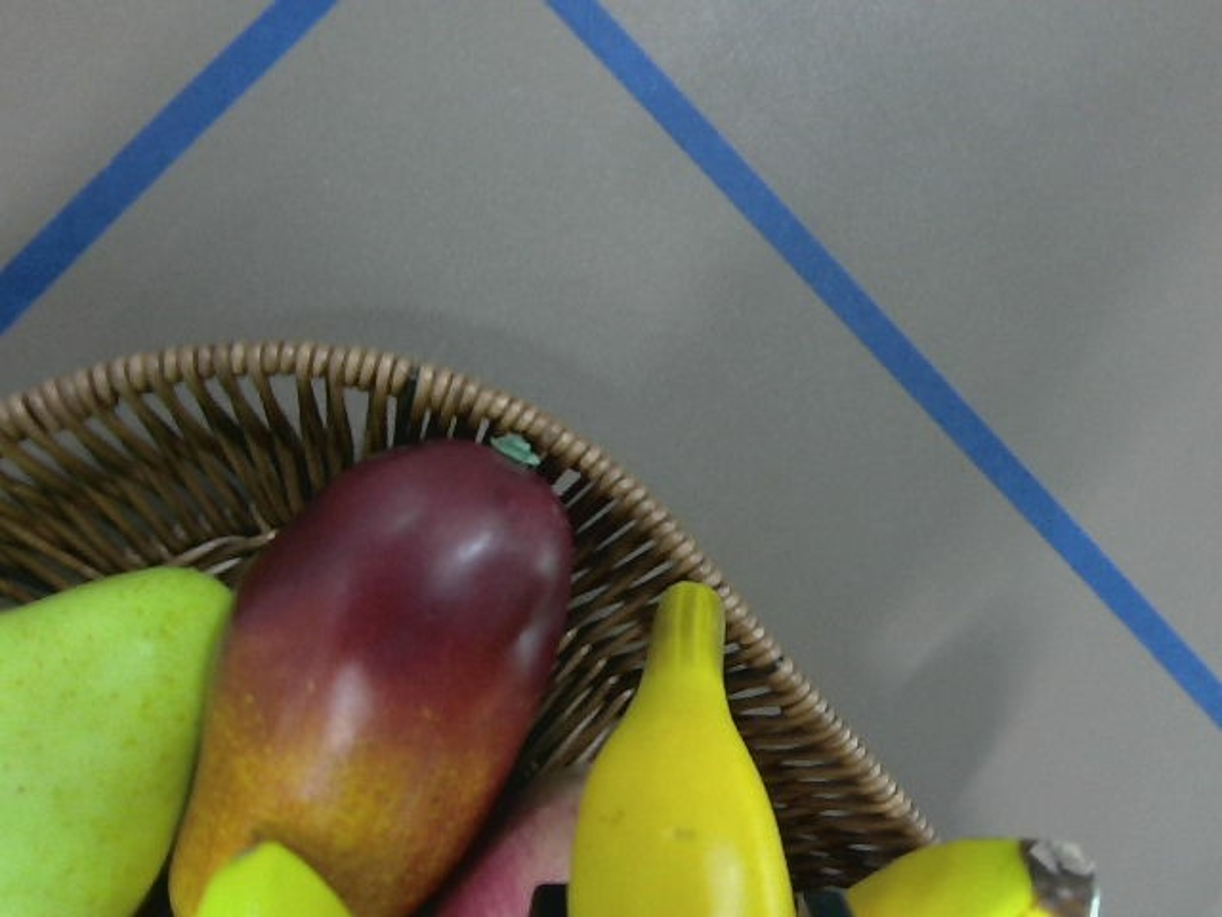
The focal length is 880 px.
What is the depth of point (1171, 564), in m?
0.265
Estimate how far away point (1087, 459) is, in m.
0.257
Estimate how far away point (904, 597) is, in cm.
25.2
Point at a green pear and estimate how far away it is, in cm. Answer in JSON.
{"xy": [77, 744], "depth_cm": 15.6}
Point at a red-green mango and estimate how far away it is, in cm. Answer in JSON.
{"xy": [382, 688], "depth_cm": 16.0}
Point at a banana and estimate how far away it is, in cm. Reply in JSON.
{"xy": [680, 803], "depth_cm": 12.5}
